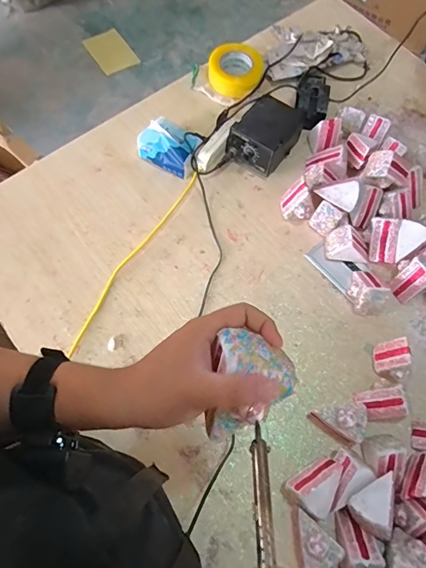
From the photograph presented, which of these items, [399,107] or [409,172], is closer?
[409,172]

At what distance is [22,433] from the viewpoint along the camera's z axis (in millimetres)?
310

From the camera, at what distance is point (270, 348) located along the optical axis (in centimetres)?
34.5

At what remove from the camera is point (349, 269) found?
0.84 m

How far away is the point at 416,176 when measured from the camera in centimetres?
87.3

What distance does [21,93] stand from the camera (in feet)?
5.93

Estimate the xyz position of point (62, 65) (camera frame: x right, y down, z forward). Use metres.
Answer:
(-0.687, -0.995, 1.878)

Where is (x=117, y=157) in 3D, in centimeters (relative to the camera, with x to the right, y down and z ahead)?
(-21.4, -28.5, 92.8)

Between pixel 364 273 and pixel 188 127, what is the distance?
0.52m

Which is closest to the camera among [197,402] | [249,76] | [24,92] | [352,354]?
[197,402]

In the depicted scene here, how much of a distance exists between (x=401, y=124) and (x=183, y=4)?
5.004 ft

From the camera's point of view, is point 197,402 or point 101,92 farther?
point 101,92

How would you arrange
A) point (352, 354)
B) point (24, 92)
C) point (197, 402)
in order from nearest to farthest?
point (197, 402), point (352, 354), point (24, 92)

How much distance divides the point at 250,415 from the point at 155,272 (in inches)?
22.02

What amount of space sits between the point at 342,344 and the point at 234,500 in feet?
1.13

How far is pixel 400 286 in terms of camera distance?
81.2 cm

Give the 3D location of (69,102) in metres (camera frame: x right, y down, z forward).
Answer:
(-0.648, -0.823, 1.868)

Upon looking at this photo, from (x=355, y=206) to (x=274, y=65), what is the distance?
44.6 cm

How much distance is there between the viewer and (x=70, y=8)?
2021 millimetres

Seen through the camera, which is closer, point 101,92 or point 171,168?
point 171,168

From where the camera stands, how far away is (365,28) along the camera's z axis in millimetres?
1055

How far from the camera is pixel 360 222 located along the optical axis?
86.3cm

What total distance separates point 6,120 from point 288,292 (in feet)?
5.16
